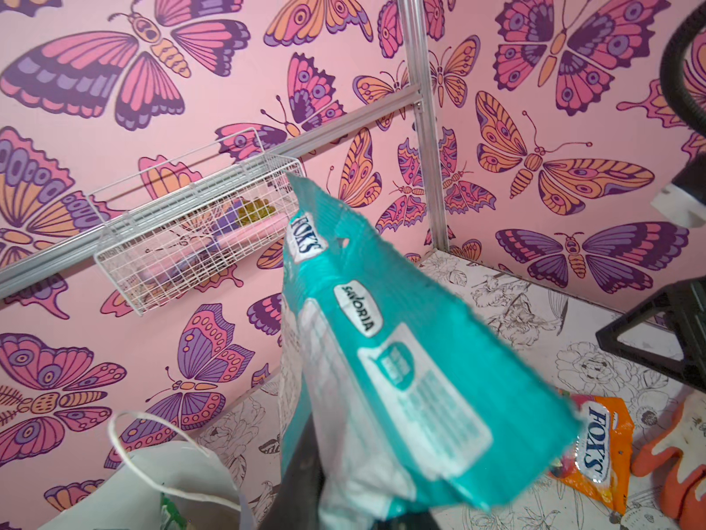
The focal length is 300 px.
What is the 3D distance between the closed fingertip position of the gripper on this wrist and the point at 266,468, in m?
0.515

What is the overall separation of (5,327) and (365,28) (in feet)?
2.562

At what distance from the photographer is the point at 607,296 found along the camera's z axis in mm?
617

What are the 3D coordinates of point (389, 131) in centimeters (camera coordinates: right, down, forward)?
(8.7, -30.4, 71.6)

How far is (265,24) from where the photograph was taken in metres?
0.508

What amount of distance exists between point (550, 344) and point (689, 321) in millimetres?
392

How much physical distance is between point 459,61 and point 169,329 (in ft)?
2.509

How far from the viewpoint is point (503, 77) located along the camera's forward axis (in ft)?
1.867

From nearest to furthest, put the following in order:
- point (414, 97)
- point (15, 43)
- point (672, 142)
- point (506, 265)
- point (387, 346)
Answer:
point (387, 346) → point (15, 43) → point (672, 142) → point (414, 97) → point (506, 265)

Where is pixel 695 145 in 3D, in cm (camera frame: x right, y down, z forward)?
(47.6, -15.5, 42.1)

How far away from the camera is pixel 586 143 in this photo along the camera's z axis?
20.33 inches

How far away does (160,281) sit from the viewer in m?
0.389

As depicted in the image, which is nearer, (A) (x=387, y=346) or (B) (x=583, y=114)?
(A) (x=387, y=346)

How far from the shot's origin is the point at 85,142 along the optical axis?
1.377 feet

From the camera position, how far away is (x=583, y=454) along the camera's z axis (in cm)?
38.0

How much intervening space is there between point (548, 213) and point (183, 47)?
72.8 centimetres

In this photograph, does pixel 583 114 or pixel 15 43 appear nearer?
pixel 15 43

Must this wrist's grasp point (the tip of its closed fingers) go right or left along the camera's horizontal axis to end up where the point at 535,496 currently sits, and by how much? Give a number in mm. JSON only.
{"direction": "right", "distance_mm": 234}

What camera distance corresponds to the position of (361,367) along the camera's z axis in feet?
0.217

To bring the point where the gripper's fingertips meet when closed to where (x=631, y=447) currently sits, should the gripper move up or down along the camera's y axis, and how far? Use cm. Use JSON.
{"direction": "down", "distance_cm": 16.5}

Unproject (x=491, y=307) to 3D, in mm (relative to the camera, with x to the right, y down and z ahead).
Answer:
(298, 85, 651)

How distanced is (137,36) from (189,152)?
157 millimetres

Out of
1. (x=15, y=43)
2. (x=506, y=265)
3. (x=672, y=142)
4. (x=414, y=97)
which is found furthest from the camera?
(x=506, y=265)

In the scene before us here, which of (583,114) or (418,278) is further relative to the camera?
(583,114)

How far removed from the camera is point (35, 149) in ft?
1.286

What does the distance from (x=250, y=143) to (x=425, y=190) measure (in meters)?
0.488

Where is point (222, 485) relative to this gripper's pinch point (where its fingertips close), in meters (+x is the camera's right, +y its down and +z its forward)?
(-0.116, 0.137, 0.176)
